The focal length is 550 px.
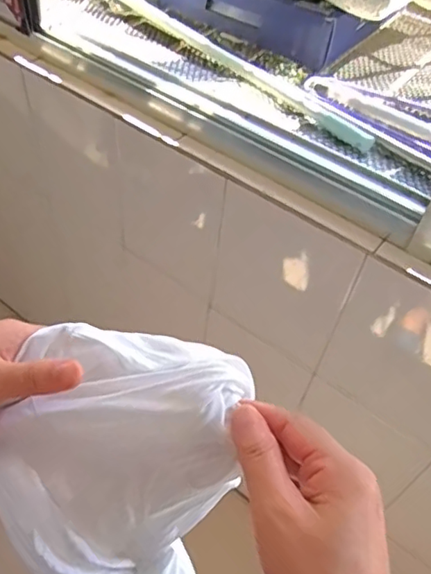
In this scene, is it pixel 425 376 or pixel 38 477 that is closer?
pixel 38 477

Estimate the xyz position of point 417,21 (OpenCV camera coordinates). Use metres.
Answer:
(0.375, -0.497, 1.072)

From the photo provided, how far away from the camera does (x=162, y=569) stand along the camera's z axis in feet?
1.397

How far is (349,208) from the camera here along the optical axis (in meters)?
0.669

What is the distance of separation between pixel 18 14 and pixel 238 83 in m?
0.346

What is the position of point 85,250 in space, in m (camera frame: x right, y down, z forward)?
(-0.428, -0.119, 1.786)

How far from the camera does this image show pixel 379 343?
61.37 inches

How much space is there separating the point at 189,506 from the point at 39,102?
1427 millimetres

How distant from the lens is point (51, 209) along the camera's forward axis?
1720 millimetres

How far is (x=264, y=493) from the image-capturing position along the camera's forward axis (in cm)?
25.3

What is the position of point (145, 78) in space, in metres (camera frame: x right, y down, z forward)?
(-0.102, -0.299, 0.788)

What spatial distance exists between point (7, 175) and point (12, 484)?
144.4cm

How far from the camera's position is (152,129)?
0.758 metres

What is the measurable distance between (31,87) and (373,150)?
1.064 meters

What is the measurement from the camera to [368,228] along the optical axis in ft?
2.184

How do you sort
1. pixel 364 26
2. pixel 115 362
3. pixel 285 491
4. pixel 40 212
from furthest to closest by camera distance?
1. pixel 40 212
2. pixel 364 26
3. pixel 115 362
4. pixel 285 491

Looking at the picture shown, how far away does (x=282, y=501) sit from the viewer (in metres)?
0.250

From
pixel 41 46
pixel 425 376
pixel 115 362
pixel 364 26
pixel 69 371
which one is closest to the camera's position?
pixel 69 371

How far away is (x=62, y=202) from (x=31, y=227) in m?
0.129

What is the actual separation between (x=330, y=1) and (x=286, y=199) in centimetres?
39.6

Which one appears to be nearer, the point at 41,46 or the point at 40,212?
the point at 41,46

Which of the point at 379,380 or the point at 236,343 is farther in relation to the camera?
the point at 379,380

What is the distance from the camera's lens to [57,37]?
0.852m
